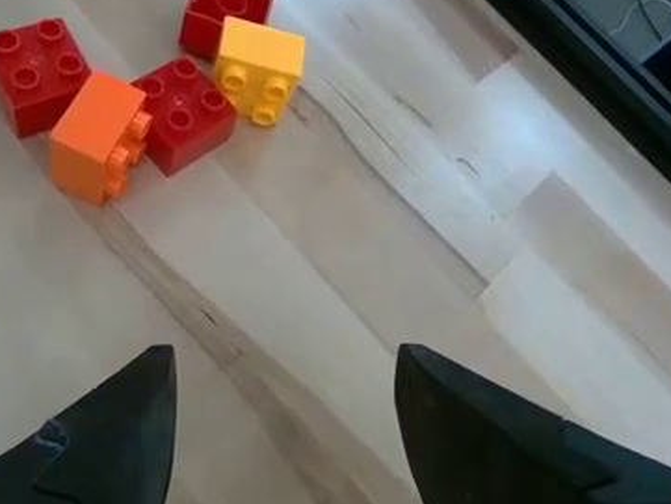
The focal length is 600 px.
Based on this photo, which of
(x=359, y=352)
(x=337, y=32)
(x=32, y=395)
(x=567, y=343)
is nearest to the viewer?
(x=32, y=395)

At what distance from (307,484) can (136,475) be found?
140mm

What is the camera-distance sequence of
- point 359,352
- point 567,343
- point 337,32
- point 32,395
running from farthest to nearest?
point 337,32 > point 567,343 > point 359,352 > point 32,395

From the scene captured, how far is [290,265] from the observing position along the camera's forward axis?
0.23 metres

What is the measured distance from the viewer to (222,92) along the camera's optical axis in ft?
0.75

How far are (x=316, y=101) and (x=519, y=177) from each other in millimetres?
100

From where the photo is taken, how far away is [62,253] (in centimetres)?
19.9

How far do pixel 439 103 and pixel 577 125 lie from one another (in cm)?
7.6

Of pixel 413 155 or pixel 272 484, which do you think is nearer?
pixel 272 484

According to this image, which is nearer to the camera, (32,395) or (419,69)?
(32,395)

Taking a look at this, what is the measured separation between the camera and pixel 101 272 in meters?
0.20

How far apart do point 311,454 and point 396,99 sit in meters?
0.16

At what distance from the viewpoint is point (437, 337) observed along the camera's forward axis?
0.24m

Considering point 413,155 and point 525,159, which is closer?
point 413,155

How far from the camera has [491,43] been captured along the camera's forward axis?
0.32m

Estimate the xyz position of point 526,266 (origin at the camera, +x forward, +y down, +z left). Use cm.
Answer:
(27.3, 0.7, -8.0)

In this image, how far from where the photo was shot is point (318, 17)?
0.29 m

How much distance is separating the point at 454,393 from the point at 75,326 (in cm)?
14.6

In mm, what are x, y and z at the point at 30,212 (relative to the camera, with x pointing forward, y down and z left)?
(200, -14, 107)

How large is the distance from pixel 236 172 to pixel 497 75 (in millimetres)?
150

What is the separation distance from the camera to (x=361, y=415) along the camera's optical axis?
0.22 metres

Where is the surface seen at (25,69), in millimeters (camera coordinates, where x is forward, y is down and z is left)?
(196, -63, 106)

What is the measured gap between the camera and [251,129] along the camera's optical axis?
0.25 m
